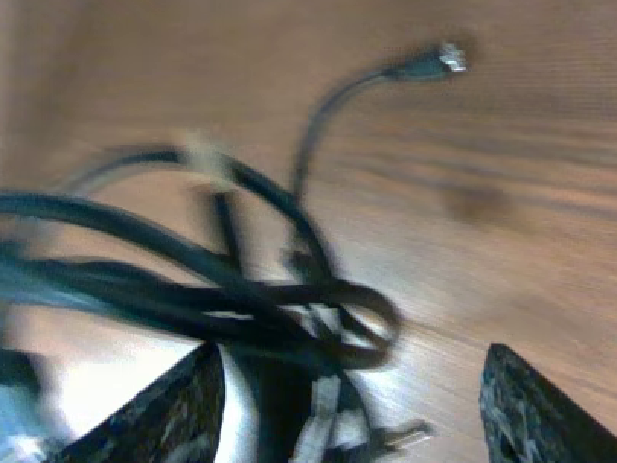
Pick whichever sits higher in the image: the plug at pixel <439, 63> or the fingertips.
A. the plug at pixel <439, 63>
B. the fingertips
A.
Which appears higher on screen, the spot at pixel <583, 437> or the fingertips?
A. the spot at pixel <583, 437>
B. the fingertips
B.
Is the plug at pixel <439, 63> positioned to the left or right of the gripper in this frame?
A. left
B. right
B.
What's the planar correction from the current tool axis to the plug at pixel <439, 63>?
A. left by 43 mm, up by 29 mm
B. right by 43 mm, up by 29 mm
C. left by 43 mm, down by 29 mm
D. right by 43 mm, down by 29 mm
B.
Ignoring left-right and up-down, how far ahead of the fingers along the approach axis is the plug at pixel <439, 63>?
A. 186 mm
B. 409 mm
A.
